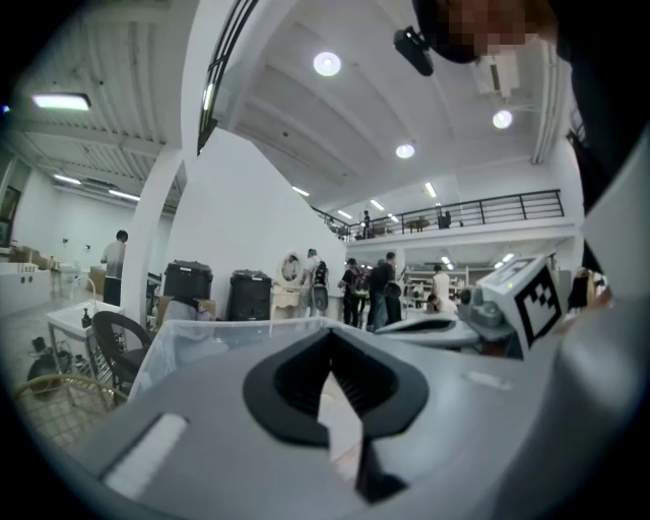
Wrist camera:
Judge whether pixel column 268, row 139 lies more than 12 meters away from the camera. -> no
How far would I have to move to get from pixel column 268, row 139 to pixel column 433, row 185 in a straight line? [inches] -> 302.3 inches
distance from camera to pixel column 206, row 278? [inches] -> 63.0 inches
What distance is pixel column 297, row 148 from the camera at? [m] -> 5.663 meters
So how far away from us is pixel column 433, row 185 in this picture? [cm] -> 614.2 centimeters
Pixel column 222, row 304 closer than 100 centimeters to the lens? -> no
